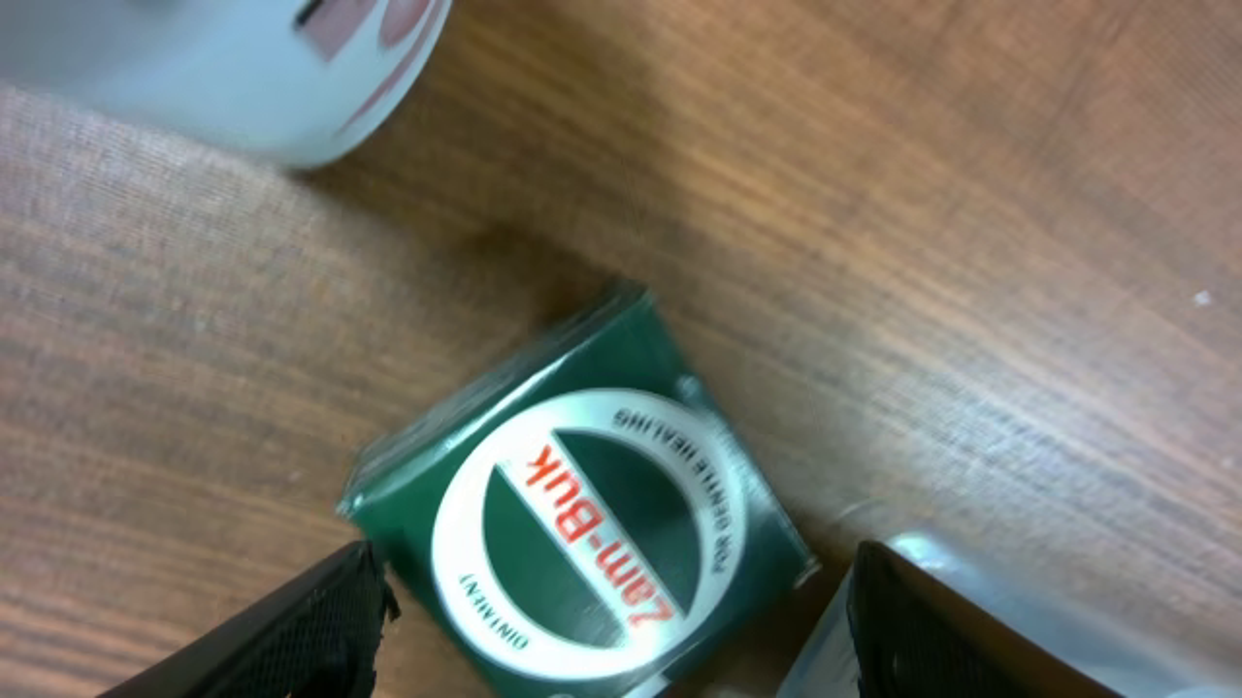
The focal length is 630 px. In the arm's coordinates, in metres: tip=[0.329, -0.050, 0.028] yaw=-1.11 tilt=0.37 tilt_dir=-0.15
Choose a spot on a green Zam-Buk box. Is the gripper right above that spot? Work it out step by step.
Green Zam-Buk box: at (567, 510)
Going straight down, the gripper lands at: (609, 556)
Offset right in the image ≈ -0.006 m
Offset up in the image ≈ 0.008 m
Image right, in the arm's axes = (cos(yaw), sin(yaw)) = (cos(-1.11), sin(-1.11)) = (0.445, -0.896)
Image up, in the arm's axes = (-sin(yaw), cos(yaw)) = (0.896, 0.445)
Move = offset right * image right + offset up * image up = -0.006 * (0.445, -0.896) + 0.008 * (0.896, 0.445) = (0.004, 0.009) m
Goal = tip + move = (0.329, -0.050) + (0.004, 0.009) = (0.333, -0.041) m
Length of the move = sqrt(0.004^2 + 0.009^2) = 0.010 m
Lined up (within 0.02 m)? 0.010 < 0.02, so yes
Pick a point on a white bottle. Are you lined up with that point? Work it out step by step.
White bottle: at (278, 94)
Going straight down, the gripper lands at: (609, 556)
Offset right in the image ≈ -0.040 m
Offset up in the image ≈ 0.065 m
Image right, in the arm's axes = (cos(yaw), sin(yaw)) = (cos(-1.11), sin(-1.11)) = (0.445, -0.896)
Image up, in the arm's axes = (-sin(yaw), cos(yaw)) = (0.896, 0.445)
Move = offset right * image right + offset up * image up = -0.040 * (0.445, -0.896) + 0.065 * (0.896, 0.445) = (0.040, 0.065) m
Goal = tip + move = (0.329, -0.050) + (0.040, 0.065) = (0.369, 0.015) m
Length of the move = sqrt(0.040^2 + 0.065^2) = 0.076 m
Lined up (within 0.02 m)? 0.076 >= 0.02, so no
